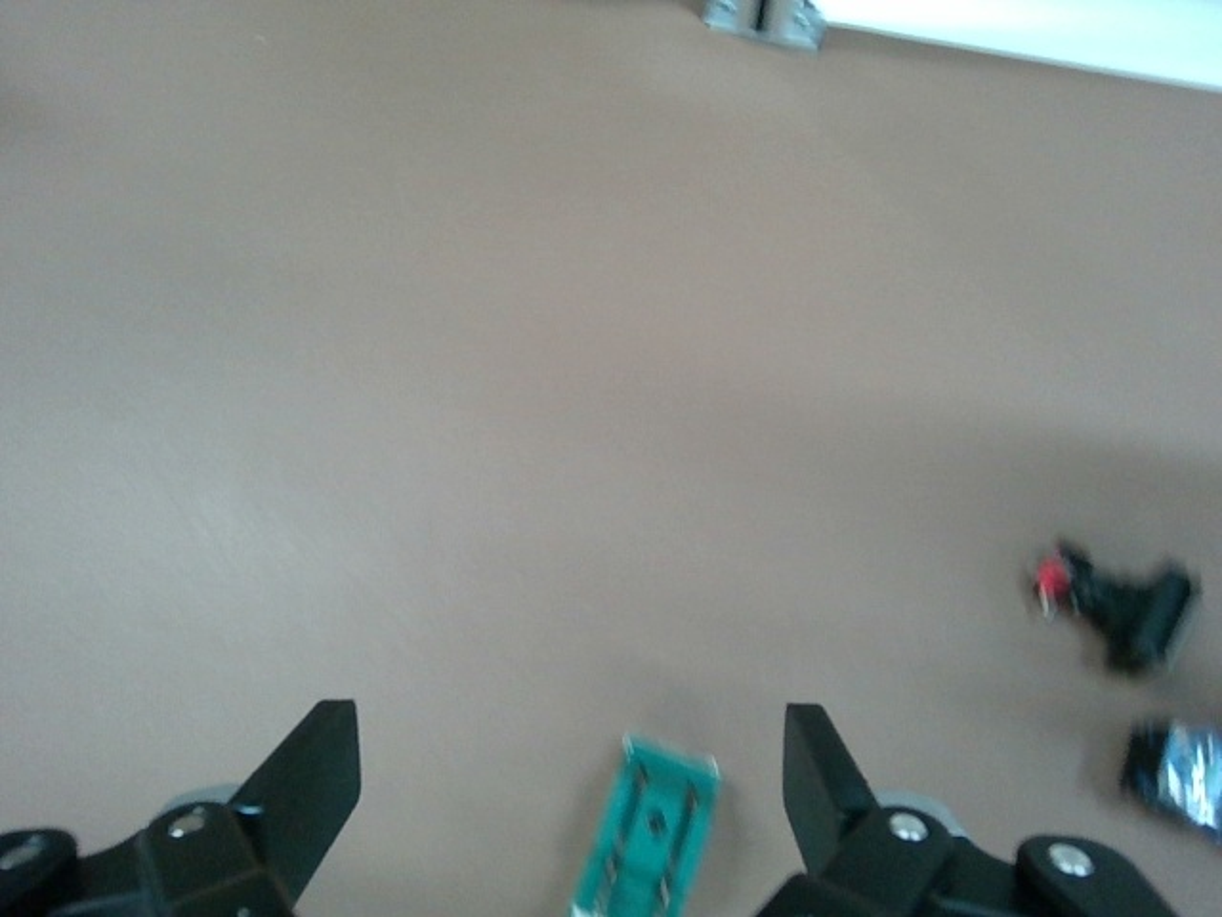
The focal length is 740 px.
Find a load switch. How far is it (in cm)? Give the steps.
Location: (650, 845)
Edge pixels: (600, 823), (700, 856)
Size in pixels = √((700 − 600)² + (856 − 823)²) = 105 px
Physical size ≈ 4.0 cm
Distance from the camera = focal length × physical size / size in pixels = 740 × 4.0 / 105 = 28.2 cm
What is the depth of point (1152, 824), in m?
0.32
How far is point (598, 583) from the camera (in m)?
0.37
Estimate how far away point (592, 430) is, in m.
0.41
